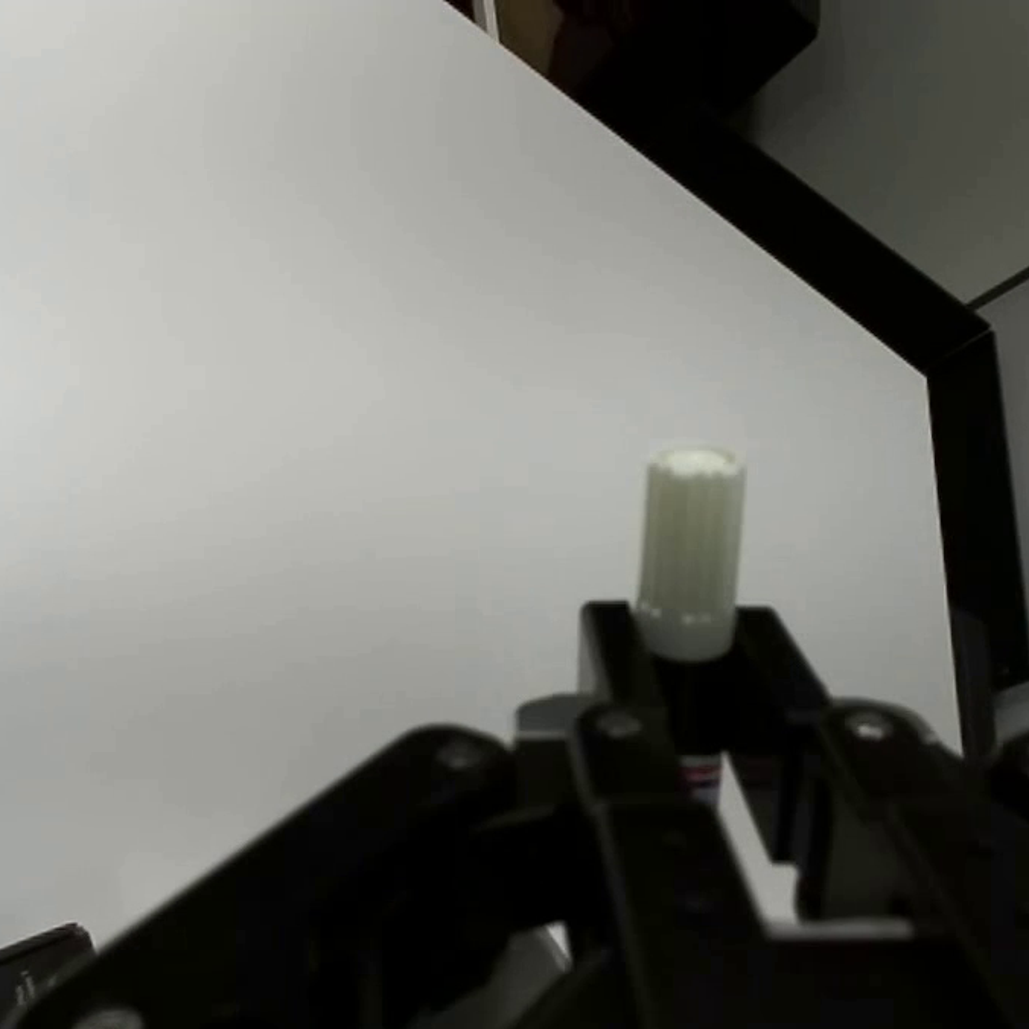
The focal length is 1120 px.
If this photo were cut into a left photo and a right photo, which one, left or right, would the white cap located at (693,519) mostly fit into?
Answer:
right
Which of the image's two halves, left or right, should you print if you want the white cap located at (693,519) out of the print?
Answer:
left
